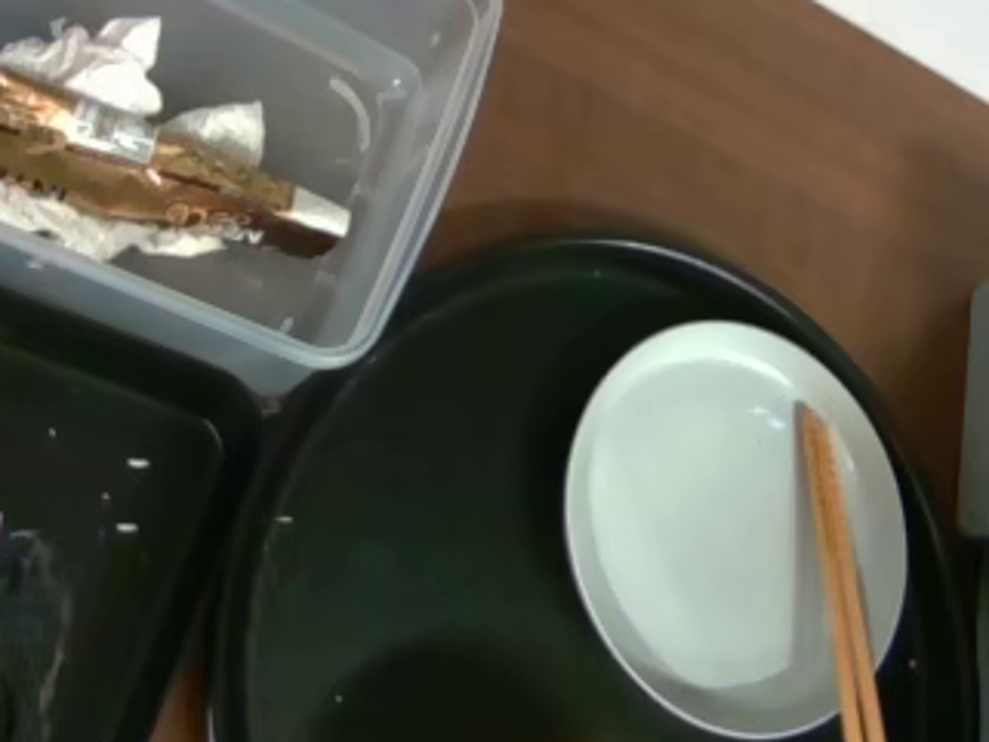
Please give the horizontal and the vertical move that line up the jaws with the shallow black tray at (417, 663). Round it.
Answer:
Left by 6 centimetres and down by 26 centimetres.
Suppose you drive the end effector forward by 20 centimetres. Would you still come up short of the gold-brown wrapper? Return a boolean.
Answer:
True
After a 40 centimetres push forward along its pointing axis, is the end effector still shy of the white tissue at (87, 63)? Return a boolean.
Answer:
False
If I'm looking through this camera, how far away is the wooden chopstick? Round it.
Answer:
About 50 centimetres.
The gripper needs to line up with the white tissue at (87, 63); what side-to-side move does that take? Round it.
Answer:
Left by 18 centimetres.
What distance along the pointing axis separates the jaws from the shallow black tray at (417, 663)? Round it.
Answer:
About 22 centimetres.
Exercise: find the lateral displacement from the fingertips to the gold-brown wrapper. Round it.
Answer:
Left by 19 centimetres.
